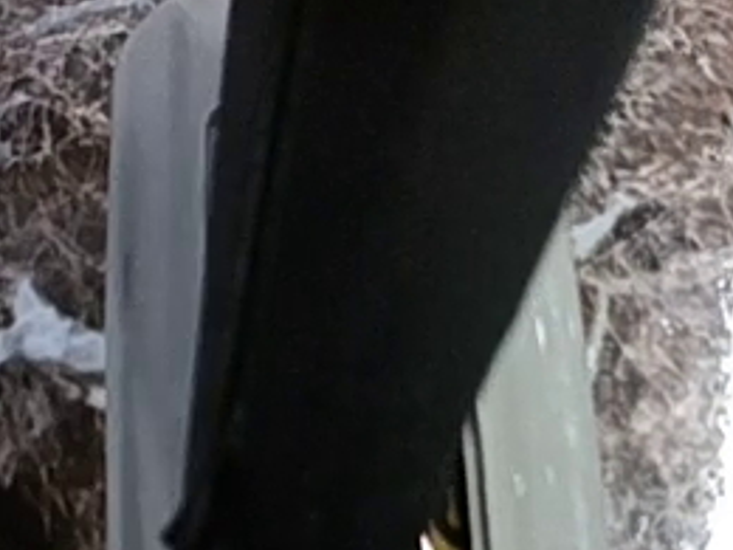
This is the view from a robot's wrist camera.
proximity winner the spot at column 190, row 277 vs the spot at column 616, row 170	the spot at column 190, row 277
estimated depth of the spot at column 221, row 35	104 millimetres
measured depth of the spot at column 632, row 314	111 millimetres
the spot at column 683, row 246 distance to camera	114 millimetres
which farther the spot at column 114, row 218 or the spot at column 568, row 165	the spot at column 114, row 218
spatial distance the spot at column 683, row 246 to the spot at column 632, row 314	11 millimetres
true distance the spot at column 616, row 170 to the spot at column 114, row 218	61 millimetres
